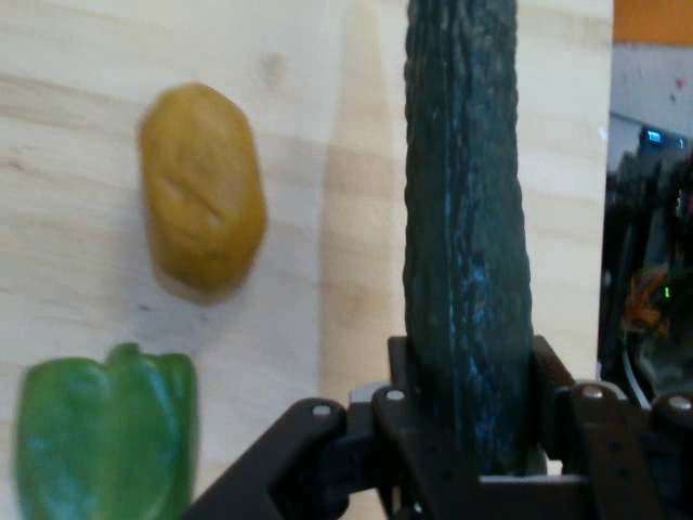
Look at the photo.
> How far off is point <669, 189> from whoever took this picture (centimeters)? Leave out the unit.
64.7
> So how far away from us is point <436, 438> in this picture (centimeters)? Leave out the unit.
11.7
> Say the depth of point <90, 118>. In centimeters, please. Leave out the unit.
33.7
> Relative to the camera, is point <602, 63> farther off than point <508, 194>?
yes
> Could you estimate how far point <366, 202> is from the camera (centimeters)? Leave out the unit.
33.9
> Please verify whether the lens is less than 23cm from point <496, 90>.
yes
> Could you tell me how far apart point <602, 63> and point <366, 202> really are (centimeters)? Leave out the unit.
16.4
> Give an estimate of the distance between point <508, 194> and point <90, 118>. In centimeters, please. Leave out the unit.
25.1
